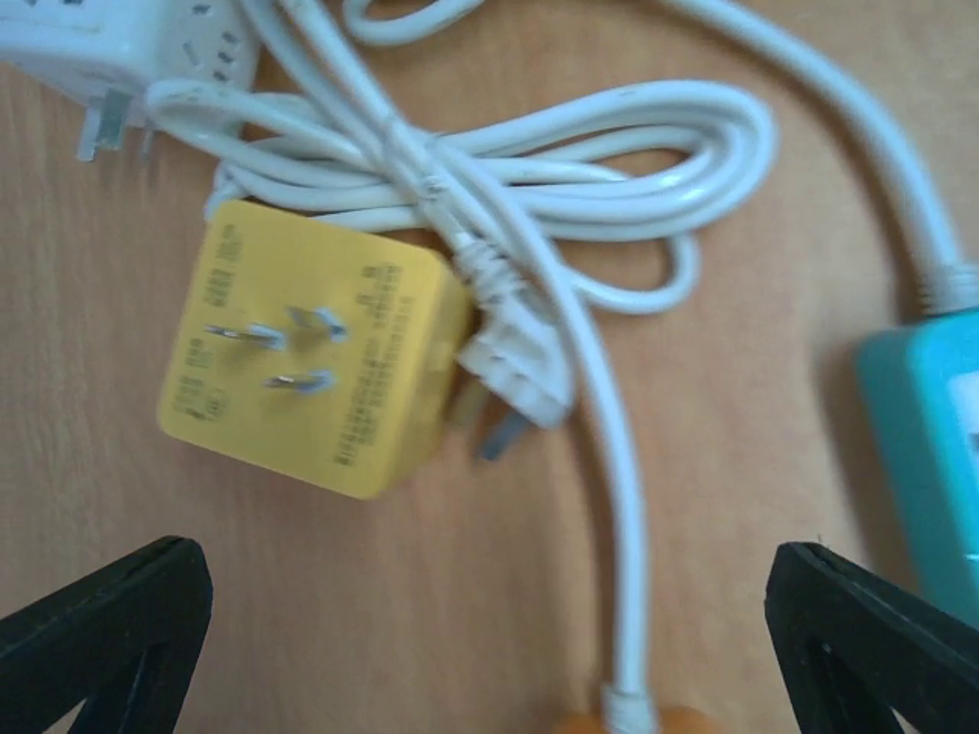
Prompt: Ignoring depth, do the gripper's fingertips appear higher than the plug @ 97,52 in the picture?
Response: no

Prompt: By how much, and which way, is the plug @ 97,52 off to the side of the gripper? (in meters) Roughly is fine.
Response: left: 0.11 m

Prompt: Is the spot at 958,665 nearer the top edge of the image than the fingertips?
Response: no

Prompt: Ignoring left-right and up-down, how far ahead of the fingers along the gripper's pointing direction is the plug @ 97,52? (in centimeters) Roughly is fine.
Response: 11 cm

